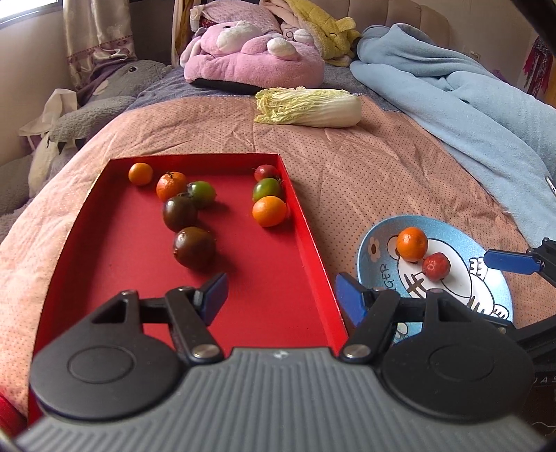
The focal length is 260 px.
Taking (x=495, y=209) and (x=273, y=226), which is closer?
(x=273, y=226)

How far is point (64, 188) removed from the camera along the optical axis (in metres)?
0.273

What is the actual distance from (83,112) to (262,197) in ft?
2.514

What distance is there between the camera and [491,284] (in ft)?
0.755

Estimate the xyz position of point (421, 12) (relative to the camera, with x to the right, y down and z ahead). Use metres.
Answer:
(1.116, -1.619, 1.359)

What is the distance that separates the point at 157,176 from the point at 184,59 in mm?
522

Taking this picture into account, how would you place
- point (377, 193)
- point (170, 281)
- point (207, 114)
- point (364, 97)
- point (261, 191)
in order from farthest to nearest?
point (364, 97) → point (207, 114) → point (377, 193) → point (261, 191) → point (170, 281)

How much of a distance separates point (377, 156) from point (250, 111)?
0.876 feet

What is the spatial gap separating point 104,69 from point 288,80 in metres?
1.094

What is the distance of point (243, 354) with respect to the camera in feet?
0.198

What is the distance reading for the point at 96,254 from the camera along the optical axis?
0.702 feet

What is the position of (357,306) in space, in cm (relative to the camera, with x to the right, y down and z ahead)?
(3.2, 3.9, 10.2)

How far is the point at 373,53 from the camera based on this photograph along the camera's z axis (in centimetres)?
80.5

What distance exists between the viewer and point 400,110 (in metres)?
0.669

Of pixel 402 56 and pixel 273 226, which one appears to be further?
pixel 402 56

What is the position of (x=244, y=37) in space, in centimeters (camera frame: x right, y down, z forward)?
(-9.5, -44.7, 53.8)

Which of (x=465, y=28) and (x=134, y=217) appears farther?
(x=465, y=28)

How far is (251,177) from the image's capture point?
0.342 meters

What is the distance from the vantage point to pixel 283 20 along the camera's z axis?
1.043m

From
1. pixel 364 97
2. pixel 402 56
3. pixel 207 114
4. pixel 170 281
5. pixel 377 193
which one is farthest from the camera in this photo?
pixel 402 56

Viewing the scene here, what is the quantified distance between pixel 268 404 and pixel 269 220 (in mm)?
226

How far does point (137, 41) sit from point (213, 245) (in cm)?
161.6

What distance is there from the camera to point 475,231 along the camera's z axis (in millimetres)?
318
